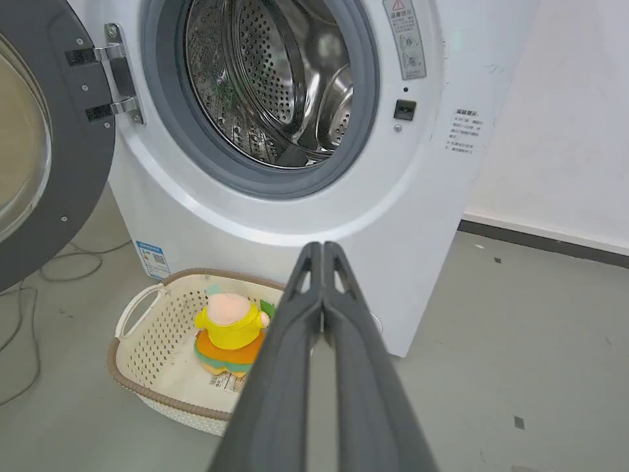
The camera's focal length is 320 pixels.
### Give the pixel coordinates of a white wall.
(619, 98)

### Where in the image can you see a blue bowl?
Not found.

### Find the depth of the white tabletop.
Not in the image.

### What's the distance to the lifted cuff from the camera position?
Not in the image.

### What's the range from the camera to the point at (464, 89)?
Around 12.5 inches.

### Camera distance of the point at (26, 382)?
Around 22.3 inches.

